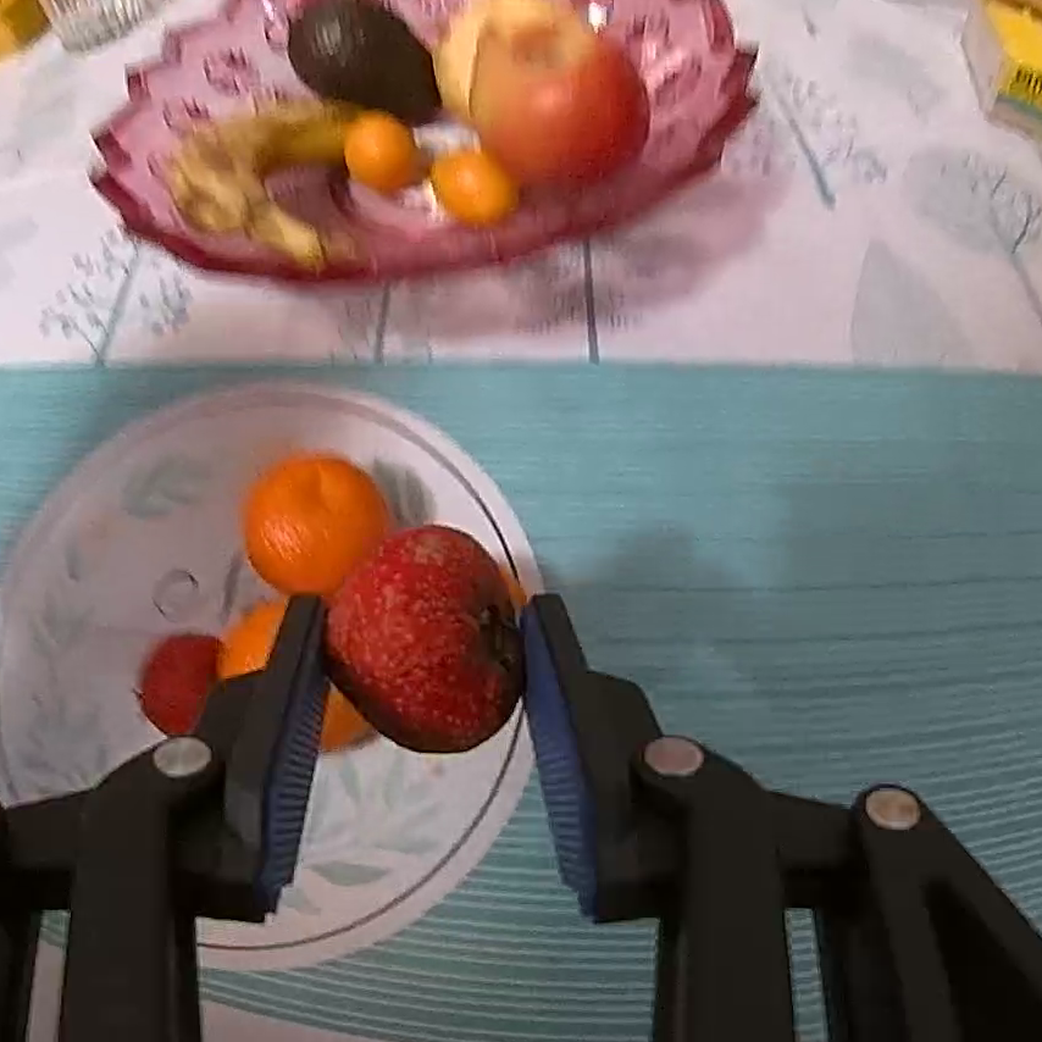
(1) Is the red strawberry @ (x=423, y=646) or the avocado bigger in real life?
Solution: the avocado
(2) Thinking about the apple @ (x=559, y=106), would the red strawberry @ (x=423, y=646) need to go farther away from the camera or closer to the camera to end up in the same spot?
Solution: farther
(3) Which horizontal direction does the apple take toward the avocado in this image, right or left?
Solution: left
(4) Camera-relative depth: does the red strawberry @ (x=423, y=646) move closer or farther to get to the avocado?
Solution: farther
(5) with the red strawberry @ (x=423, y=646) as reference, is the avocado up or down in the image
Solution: up
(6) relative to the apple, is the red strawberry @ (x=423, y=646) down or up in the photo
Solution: down
